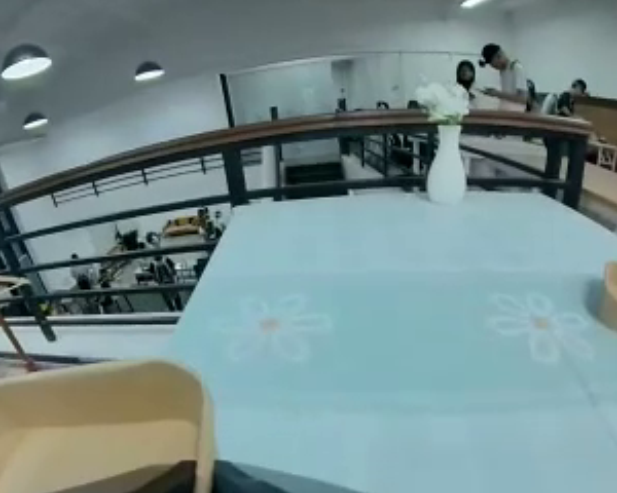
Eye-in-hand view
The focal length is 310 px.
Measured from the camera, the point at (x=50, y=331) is 135.1 centimetres away.
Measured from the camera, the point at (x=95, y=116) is 584.8 centimetres away.
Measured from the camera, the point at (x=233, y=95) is 668.7 centimetres away.
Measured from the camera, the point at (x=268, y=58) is 615.6 centimetres away.
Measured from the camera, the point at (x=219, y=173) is 686.3 centimetres away.
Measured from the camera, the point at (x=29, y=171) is 566.7 centimetres away.
